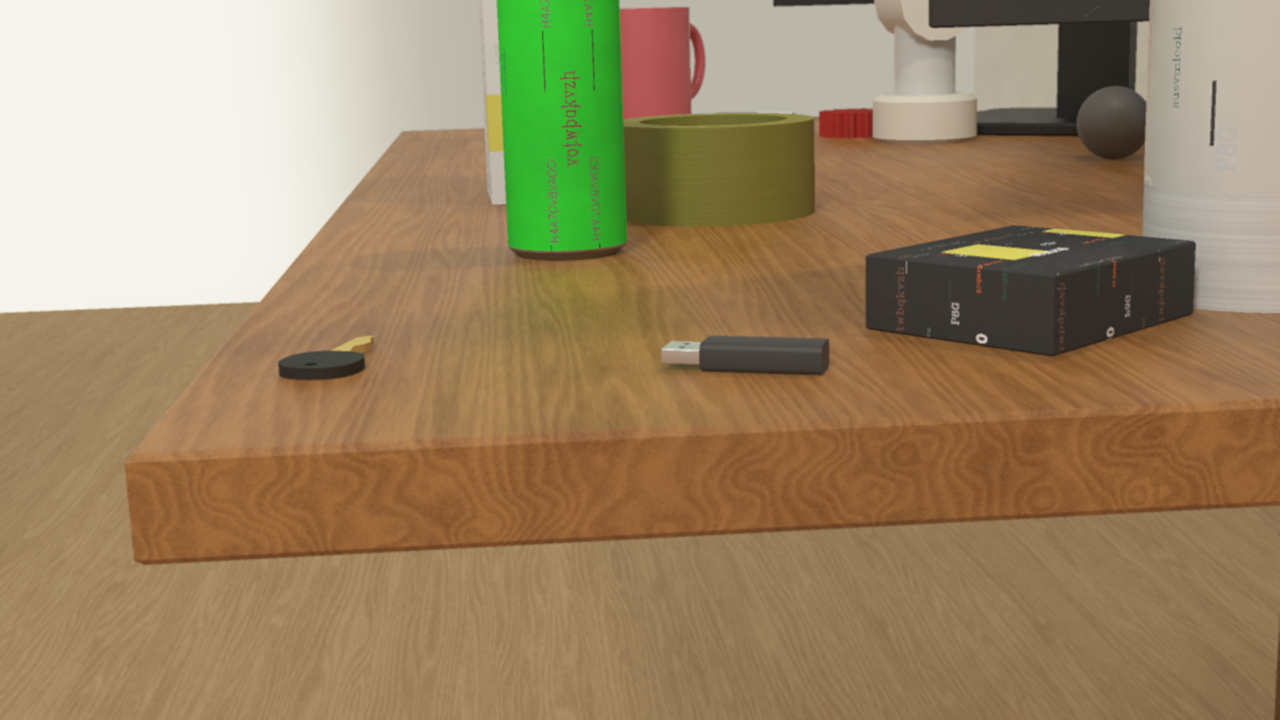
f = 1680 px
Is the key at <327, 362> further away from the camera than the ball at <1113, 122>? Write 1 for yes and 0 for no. 0
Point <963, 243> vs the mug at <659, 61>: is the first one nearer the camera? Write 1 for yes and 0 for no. 1
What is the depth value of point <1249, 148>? approx. 55.6 centimeters
